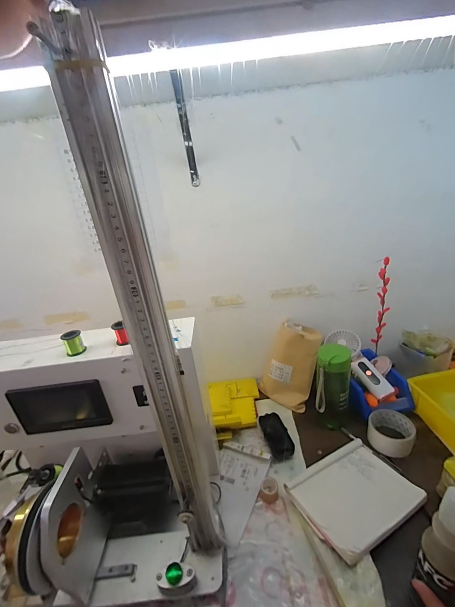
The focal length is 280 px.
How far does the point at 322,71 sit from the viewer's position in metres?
0.528

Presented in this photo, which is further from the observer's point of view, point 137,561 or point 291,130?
point 291,130

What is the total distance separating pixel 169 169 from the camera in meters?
0.595

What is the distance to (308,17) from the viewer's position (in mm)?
287

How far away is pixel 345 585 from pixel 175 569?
240 mm

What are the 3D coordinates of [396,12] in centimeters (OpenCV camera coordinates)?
(17.0, -29.2, 28.0)

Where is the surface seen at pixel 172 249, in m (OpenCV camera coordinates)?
(-0.132, -0.130, 0.671)

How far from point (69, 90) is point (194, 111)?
421 millimetres

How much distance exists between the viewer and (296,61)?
516mm

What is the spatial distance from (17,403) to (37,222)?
2.094 ft

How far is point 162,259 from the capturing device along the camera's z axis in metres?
0.670

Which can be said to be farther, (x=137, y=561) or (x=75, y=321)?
(x=75, y=321)

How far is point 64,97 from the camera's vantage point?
0.203 metres

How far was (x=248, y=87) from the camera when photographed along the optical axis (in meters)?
0.539

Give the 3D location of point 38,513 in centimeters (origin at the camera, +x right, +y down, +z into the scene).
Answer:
(-23.7, 26.3, 35.0)

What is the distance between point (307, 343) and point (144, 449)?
41.7cm

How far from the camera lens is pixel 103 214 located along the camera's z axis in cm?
23.5

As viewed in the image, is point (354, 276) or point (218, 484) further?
point (354, 276)

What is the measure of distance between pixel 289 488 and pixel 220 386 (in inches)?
12.77

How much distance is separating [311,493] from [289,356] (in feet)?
0.945

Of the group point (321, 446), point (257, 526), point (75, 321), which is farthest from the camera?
point (75, 321)

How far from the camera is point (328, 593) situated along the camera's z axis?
399mm

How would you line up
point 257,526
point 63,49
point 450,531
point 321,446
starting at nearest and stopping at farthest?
point 63,49 → point 450,531 → point 257,526 → point 321,446
